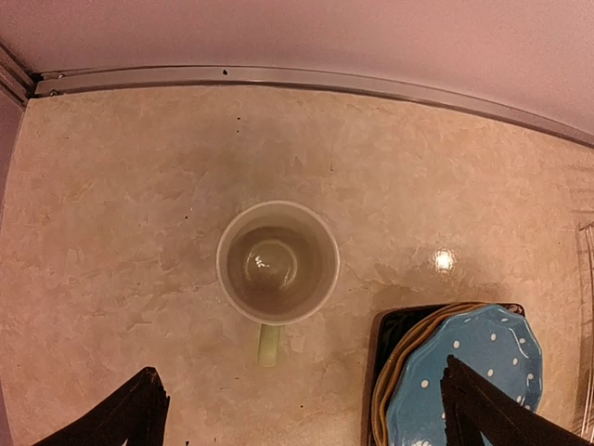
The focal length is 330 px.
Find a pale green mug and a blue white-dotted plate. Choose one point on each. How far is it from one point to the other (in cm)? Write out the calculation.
Pale green mug: at (277, 251), depth ≈ 31.0 cm
Blue white-dotted plate: at (494, 339), depth ≈ 27.2 cm
Gap in the image plane ≈ 23.2 cm
Depth gap = 31.0 − 27.2 = 3.8 cm
Straight-line distance = √(gap in the image plane² + depth gap²) = √(23.2² + 3.8²) = 23.5 cm
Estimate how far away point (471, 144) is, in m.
0.365
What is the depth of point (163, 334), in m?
0.285
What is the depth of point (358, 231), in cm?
32.6
